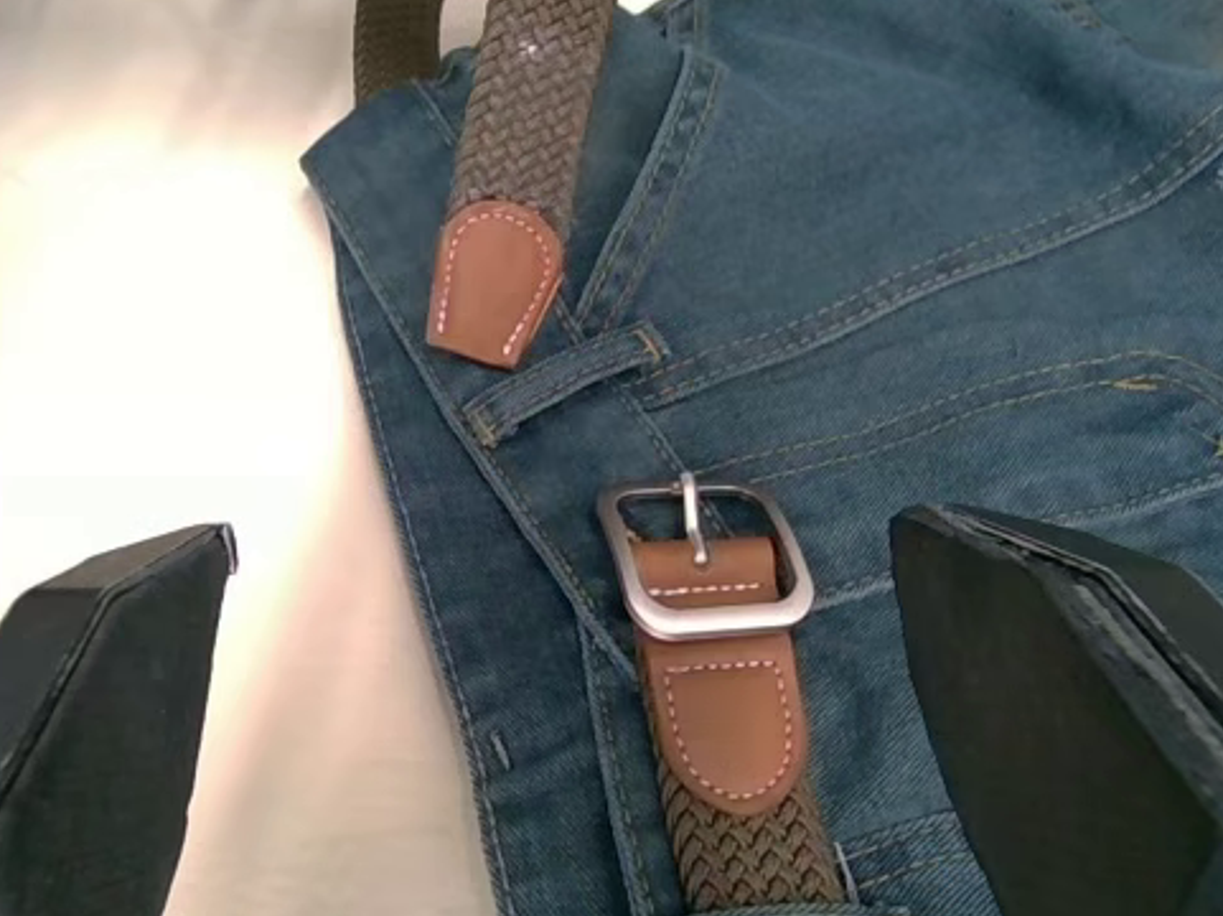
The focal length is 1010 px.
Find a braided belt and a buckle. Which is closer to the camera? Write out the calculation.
Braided belt: at (525, 44), depth ≈ 23.7 cm
Buckle: at (708, 561), depth ≈ 21.0 cm
Compare the depths: 21.0 < 23.7
Answer: buckle
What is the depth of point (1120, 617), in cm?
7.0
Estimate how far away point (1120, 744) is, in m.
0.07
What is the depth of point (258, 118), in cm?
32.1
